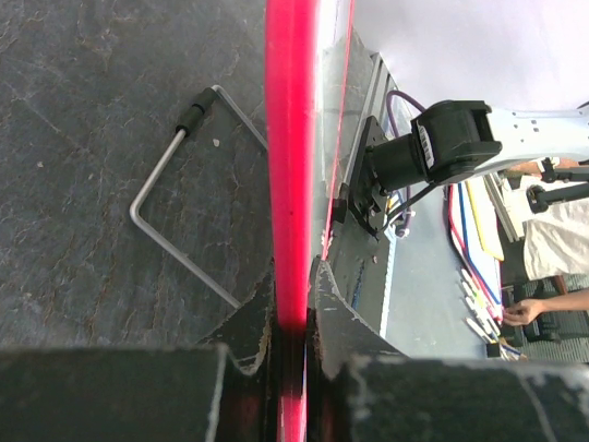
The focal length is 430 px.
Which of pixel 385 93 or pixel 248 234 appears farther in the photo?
pixel 385 93

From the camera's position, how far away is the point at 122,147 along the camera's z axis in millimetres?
254

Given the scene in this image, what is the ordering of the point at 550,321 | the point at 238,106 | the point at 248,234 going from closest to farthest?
the point at 248,234, the point at 238,106, the point at 550,321

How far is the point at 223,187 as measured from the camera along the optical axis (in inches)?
12.50

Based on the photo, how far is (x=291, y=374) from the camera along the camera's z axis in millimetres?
97

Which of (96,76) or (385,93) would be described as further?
(385,93)

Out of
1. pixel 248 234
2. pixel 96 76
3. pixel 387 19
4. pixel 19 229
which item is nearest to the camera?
pixel 19 229

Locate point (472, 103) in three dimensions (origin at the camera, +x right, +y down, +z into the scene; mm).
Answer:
(199, -132, 470)

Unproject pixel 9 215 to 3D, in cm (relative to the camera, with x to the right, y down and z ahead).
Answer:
(-12.9, -0.3, 19.3)

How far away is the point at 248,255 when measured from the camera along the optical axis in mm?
321

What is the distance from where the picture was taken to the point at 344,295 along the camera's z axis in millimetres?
423

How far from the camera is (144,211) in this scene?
255mm

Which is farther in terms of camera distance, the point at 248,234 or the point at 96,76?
the point at 248,234

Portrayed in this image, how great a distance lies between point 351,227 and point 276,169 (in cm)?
41.3

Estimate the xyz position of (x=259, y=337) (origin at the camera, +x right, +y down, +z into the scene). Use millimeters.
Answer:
(-7, 23, 85)

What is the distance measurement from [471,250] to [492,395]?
913 mm

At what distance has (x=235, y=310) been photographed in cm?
10.0

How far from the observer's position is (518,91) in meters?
0.768

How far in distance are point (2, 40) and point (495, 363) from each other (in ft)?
0.855

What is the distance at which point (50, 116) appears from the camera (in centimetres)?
22.1

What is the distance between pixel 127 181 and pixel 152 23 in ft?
0.423

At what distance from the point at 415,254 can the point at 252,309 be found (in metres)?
0.556

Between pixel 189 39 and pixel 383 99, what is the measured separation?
442 millimetres
